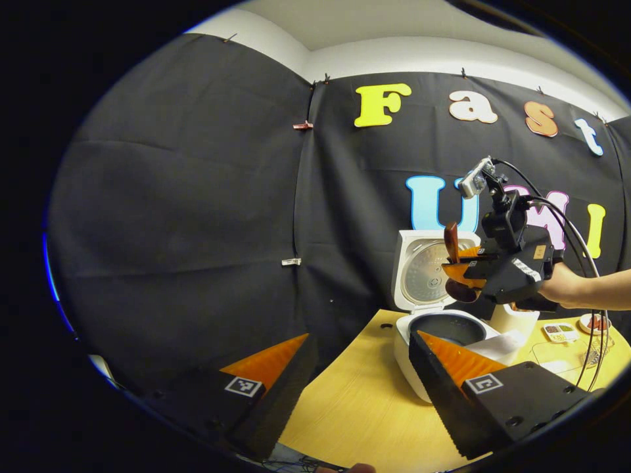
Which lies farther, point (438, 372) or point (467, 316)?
point (467, 316)

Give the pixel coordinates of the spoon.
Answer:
[454,259]

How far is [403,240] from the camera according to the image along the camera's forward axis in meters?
0.453

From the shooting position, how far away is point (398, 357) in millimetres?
438

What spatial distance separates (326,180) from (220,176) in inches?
19.58

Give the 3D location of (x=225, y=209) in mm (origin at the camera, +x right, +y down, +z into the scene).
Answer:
(-320, -105, 690)

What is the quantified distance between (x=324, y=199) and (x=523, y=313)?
94.8cm

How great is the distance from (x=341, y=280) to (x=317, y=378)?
22.09 inches

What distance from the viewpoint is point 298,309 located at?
3.271ft

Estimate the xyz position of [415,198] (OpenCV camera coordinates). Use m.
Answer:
(0.412, -0.187, 0.790)

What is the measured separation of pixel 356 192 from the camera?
90.1 cm

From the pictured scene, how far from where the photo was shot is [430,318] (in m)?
0.474

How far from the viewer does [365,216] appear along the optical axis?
889mm

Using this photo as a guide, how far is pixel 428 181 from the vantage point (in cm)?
75.7

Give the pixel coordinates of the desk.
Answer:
(355,401)

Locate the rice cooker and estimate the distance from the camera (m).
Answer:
(444, 328), 0.457 m

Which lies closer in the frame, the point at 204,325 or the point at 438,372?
the point at 438,372

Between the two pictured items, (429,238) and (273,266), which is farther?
(273,266)

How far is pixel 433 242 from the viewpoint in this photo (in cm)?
45.1

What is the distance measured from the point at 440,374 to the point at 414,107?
3.610ft

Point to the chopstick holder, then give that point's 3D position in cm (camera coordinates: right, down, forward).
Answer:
(513, 320), at (53.1, 27.0, 33.8)
